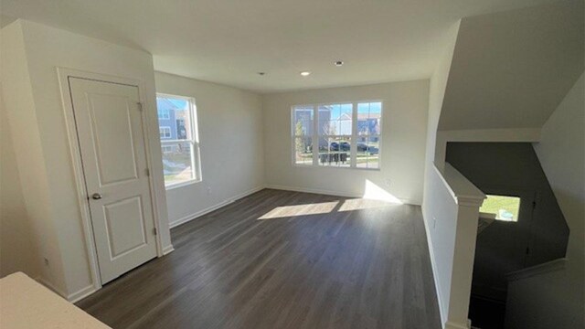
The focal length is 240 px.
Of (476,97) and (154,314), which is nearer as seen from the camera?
(154,314)

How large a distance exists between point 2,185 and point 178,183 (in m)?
1.94

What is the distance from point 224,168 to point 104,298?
289 centimetres

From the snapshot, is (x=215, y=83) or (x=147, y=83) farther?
(x=215, y=83)

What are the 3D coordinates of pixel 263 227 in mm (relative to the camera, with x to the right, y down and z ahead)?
(-452, 983, 3814)

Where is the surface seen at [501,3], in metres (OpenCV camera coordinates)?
(1.43, -1.10, 1.66)

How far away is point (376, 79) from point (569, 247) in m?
3.30

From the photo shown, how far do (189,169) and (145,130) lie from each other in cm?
155

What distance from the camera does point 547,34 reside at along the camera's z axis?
72.6 inches

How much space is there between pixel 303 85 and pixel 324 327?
4097 mm

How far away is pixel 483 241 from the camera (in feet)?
13.4

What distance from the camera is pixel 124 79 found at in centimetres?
252

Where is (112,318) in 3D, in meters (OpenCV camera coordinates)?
(-1.49, 1.28, 2.02)

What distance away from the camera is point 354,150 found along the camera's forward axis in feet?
17.2

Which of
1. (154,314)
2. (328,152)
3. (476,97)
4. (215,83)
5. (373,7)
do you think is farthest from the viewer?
(328,152)

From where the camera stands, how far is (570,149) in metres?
2.29

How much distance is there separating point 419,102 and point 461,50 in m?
2.54

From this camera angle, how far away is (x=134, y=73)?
2609 mm

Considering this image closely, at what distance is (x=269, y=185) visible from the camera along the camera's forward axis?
6.30 meters

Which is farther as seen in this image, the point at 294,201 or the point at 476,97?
the point at 294,201

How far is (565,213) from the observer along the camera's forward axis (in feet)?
8.37

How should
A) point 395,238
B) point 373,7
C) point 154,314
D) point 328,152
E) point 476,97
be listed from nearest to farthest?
1. point 373,7
2. point 154,314
3. point 476,97
4. point 395,238
5. point 328,152

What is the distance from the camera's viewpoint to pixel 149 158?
9.20ft
